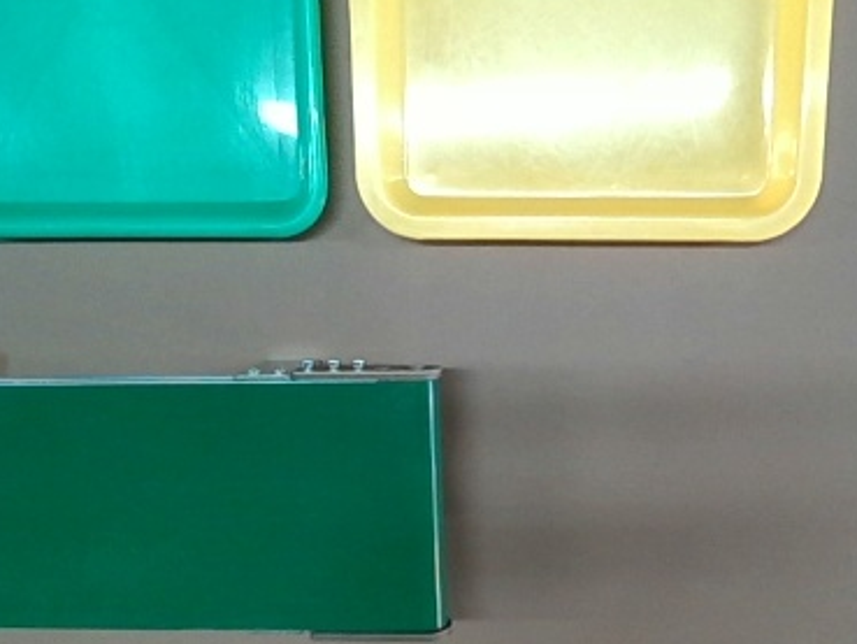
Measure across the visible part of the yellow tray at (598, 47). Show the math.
Actual size ≈ 26.6 cm
Edge pixels: (351, 53), (830, 53)
Size in the image = 830 − 351 = 479 px
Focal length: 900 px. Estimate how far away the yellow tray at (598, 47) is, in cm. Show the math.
Distance from the camera = focal length × actual size / size in the image = 900 × 26.6 / 479 = 50.0 cm
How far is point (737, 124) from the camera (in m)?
0.526
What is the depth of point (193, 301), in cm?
56.3
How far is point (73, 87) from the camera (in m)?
0.537
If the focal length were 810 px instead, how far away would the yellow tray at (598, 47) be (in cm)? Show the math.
Distance from the camera = focal length × actual size / size in the image = 810 × 26.6 / 479 = 45.0 cm
